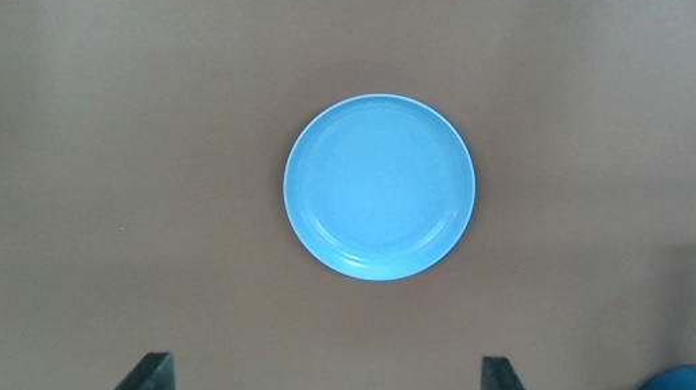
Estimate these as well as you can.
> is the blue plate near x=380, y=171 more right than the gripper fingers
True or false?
True
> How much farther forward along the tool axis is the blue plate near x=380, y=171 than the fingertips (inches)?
15.5 inches
